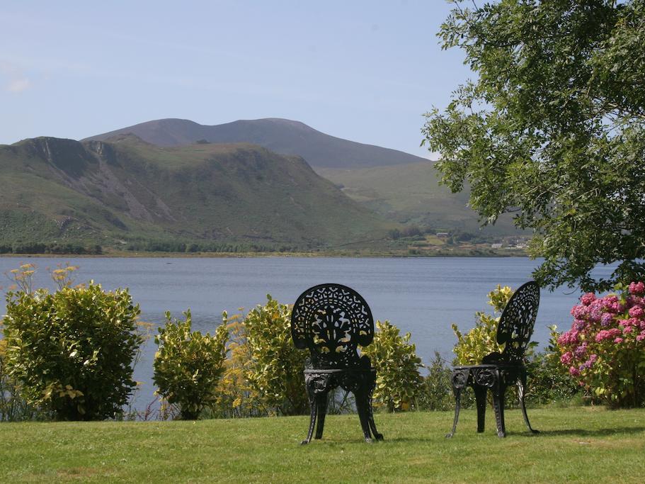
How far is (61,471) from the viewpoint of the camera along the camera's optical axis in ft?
23.8

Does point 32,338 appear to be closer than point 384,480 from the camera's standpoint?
No

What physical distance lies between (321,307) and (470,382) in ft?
6.43

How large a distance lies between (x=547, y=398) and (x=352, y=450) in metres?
6.49

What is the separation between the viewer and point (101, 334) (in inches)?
444

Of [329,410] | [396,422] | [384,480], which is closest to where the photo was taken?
[384,480]

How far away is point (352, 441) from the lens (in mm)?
9162

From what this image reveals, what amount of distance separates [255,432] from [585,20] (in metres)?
9.09

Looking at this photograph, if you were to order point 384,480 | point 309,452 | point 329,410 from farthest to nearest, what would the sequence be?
point 329,410, point 309,452, point 384,480

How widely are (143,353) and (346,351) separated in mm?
18819

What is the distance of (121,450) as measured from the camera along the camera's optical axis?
27.0 feet

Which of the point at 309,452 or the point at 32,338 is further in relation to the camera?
the point at 32,338

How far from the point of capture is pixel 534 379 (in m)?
14.0

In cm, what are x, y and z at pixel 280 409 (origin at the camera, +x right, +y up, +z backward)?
(-68, -270, -1280)

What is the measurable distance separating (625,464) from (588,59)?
8231mm

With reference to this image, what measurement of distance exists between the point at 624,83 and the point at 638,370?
16.1ft

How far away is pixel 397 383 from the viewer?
12741 millimetres

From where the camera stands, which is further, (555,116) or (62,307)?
(555,116)

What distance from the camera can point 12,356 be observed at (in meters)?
11.1

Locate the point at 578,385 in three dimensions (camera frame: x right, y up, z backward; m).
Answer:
(4.33, -2.43, -13.40)

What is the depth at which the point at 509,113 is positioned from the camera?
49.6 feet

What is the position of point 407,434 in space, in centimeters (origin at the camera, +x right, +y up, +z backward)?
(103, -234, -964)

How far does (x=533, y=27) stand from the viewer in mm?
13801
